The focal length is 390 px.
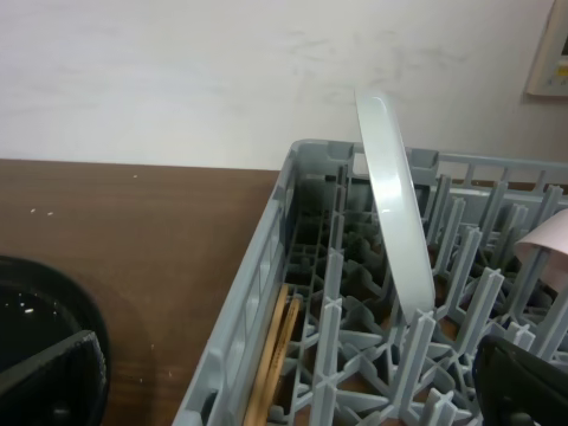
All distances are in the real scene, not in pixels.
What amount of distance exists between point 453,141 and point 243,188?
1.103 ft

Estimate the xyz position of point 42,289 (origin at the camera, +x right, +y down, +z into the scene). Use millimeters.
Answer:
(-225, 71, 354)

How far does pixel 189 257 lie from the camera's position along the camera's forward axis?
0.417m

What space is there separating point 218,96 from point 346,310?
1.258 ft

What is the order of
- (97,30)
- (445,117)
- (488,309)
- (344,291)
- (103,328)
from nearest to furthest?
1. (488,309)
2. (103,328)
3. (344,291)
4. (97,30)
5. (445,117)

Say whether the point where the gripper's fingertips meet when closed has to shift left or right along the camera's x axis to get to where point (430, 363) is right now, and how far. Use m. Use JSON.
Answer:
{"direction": "right", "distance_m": 0.106}

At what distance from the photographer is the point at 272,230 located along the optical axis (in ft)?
0.971

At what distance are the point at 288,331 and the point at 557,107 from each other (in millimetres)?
546

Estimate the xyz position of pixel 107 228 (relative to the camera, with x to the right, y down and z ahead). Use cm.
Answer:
(-21.2, 1.9, 45.8)

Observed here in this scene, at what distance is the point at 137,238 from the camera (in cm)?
44.3

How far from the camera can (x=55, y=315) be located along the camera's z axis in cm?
32.7

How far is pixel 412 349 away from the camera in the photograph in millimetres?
226

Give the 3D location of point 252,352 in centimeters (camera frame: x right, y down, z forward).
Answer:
(-2.0, 8.9, 24.7)

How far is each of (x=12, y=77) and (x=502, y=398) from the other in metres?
0.702

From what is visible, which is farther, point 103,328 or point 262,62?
point 262,62

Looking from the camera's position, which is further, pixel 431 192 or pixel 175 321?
pixel 431 192

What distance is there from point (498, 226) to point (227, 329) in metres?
0.360

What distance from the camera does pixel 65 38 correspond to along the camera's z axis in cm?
53.8

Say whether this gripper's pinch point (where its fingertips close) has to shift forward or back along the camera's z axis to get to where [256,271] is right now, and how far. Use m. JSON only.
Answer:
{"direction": "forward", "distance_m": 0.151}

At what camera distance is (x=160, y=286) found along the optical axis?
0.372m

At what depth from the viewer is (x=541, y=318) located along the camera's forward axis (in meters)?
0.329

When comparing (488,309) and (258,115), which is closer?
(488,309)

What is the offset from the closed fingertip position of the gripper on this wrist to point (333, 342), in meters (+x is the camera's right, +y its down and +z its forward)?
(0.030, 0.043, 0.136)

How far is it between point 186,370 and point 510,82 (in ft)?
1.876

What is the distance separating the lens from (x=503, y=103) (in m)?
0.568

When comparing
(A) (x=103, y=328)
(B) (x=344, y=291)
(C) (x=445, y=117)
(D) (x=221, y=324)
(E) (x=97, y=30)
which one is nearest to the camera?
(D) (x=221, y=324)

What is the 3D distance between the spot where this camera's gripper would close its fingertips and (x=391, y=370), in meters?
0.213
